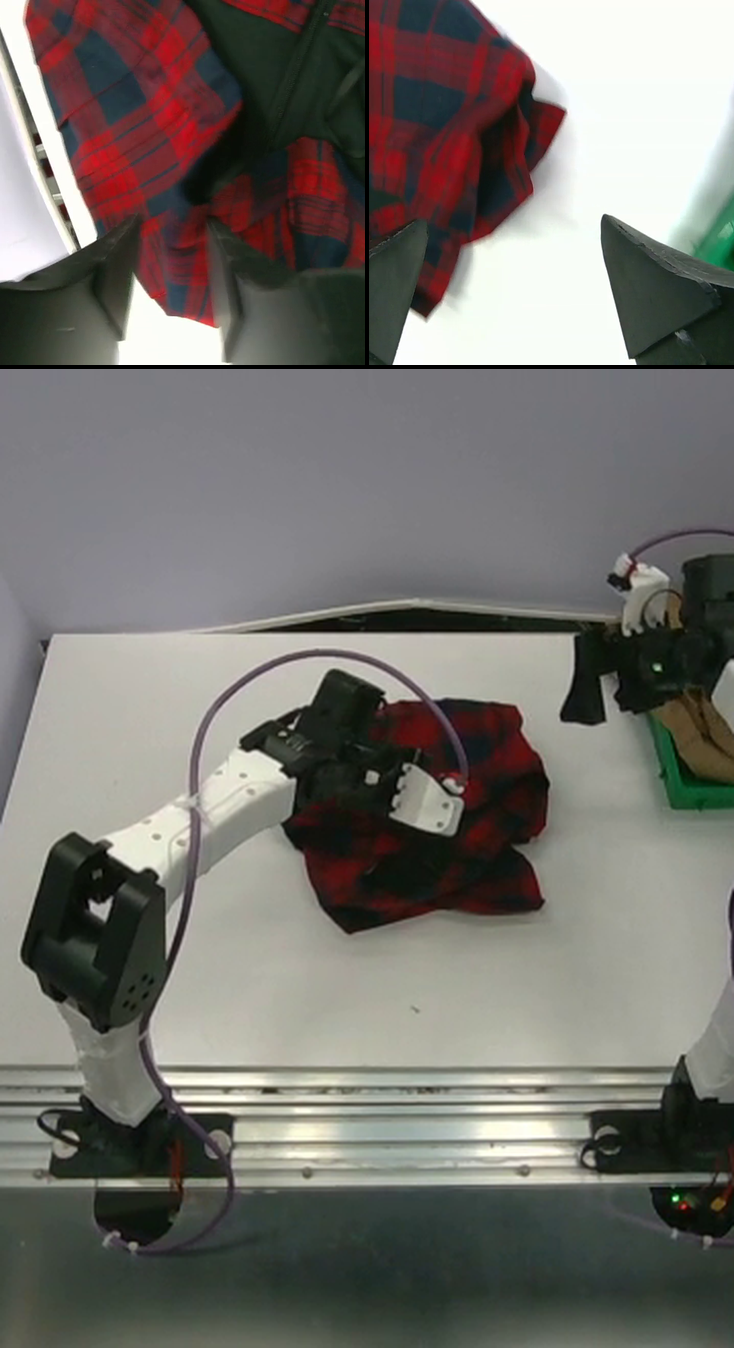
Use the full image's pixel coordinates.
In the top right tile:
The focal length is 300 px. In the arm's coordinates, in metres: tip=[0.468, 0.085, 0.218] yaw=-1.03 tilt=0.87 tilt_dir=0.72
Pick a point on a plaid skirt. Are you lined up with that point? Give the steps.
Plaid skirt: pixel (392, 114)
Going straight down, the gripper lands at: (555, 197)
Error right in the picture ~ -0.178 m
Error up in the picture ~ 0.095 m
Picture right, in the arm's axes = (cos(yaw), sin(yaw)) = (cos(-1.03), sin(-1.03)) = (0.515, -0.857)
Picture up, in the arm's axes = (-sin(yaw), cos(yaw)) = (0.857, 0.515)
Move = error right * picture right + error up * picture up = -0.178 * (0.515, -0.857) + 0.095 * (0.857, 0.515) = (-0.010, 0.201) m
New position = tip + move = (0.468, 0.085) + (-0.010, 0.201) = (0.458, 0.286) m
Distance to move = sqrt((-0.010)**2 + 0.201**2) = 0.201 m
Lined up (within 0.02 m)? 0.201 >= 0.02, so no
